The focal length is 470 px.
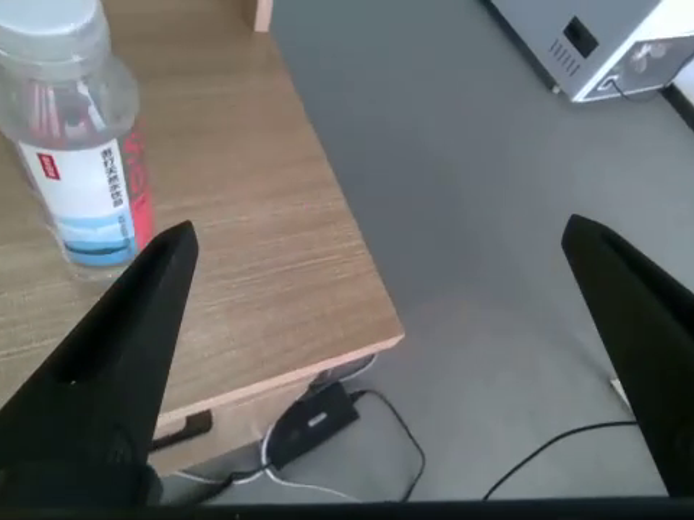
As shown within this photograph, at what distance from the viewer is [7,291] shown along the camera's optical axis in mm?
290

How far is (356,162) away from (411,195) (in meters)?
0.195

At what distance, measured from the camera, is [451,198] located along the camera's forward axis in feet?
4.887

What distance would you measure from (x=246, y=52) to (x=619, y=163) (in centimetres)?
177.2

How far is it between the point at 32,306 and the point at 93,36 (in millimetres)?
198

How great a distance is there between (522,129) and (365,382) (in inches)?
44.58

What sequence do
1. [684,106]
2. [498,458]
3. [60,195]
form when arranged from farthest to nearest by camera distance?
1. [684,106]
2. [498,458]
3. [60,195]

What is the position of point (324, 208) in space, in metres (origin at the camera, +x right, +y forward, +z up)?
(-0.019, 0.393, 0.043)

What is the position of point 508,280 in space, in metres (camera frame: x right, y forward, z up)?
(0.482, 1.422, -0.063)

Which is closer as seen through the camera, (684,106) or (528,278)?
(528,278)

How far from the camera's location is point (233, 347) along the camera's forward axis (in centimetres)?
31.7

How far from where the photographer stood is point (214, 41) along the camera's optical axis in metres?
0.445

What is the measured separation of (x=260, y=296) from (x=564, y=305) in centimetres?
132.6

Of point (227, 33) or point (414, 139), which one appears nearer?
point (227, 33)

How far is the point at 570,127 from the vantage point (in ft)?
5.930

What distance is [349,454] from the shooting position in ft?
3.497

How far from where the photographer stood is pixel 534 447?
121.9cm

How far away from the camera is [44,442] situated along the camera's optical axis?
0.209 feet

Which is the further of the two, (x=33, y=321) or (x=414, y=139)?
(x=414, y=139)

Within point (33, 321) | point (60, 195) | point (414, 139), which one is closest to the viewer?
point (60, 195)

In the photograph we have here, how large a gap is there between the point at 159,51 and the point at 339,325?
0.966 ft

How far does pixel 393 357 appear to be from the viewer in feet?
3.965

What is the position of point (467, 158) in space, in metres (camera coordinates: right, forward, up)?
(0.402, 1.582, 0.341)
